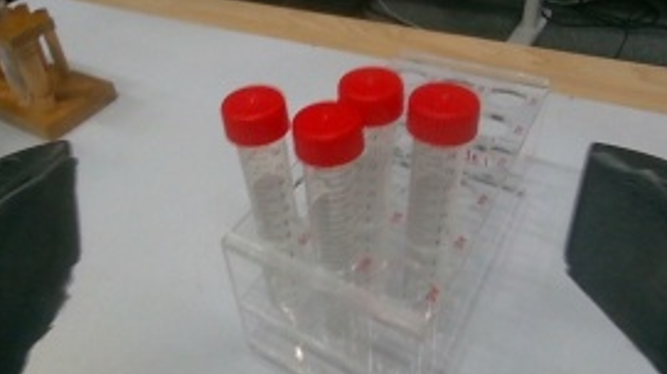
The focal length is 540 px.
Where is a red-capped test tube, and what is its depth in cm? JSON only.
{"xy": [444, 109], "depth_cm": 15.3}
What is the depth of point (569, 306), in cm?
23.7
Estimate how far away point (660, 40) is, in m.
1.520
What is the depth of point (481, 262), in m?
0.262
